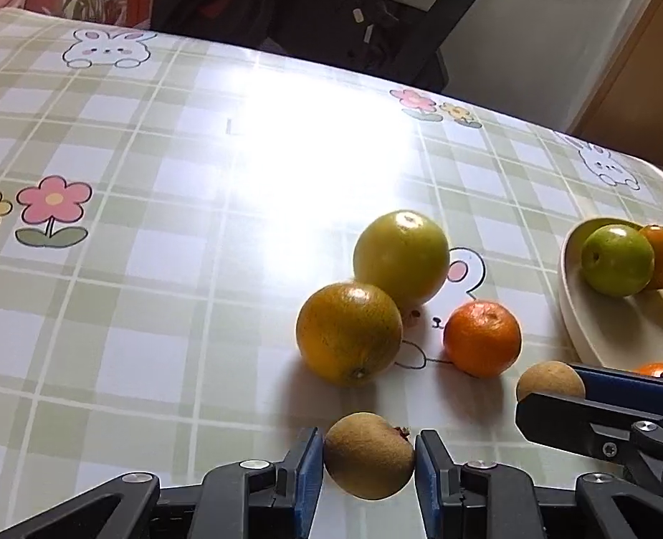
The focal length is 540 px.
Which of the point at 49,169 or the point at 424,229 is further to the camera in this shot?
the point at 49,169

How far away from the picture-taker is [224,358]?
21.5 centimetres

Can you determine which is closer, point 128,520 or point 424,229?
point 128,520

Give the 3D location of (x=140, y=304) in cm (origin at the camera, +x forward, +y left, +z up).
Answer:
(22.2, 8.3, -1.4)

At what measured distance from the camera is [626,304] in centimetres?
30.7

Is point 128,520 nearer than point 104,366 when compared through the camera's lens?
Yes

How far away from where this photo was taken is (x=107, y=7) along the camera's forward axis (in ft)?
2.72

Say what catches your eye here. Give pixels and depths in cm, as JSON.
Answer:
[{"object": "checked tablecloth", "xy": [90, 297], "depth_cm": 21.7}, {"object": "small brown fruit", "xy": [370, 456], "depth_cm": 13.4}, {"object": "yellow-green fruit", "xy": [402, 257], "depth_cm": 23.4}, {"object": "tangerine", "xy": [482, 337], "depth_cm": 22.7}]

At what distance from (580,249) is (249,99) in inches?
9.56

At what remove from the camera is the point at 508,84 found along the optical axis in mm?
1241

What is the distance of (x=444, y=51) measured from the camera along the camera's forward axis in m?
1.25

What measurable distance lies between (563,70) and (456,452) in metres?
1.22

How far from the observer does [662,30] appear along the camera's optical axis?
512 millimetres

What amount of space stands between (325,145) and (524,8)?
1040mm

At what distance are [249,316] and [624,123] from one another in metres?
0.60

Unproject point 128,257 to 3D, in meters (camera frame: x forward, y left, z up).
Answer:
(0.238, 0.094, 0.007)

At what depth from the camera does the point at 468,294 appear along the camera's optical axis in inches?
11.01

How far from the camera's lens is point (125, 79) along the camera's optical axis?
1.131 ft
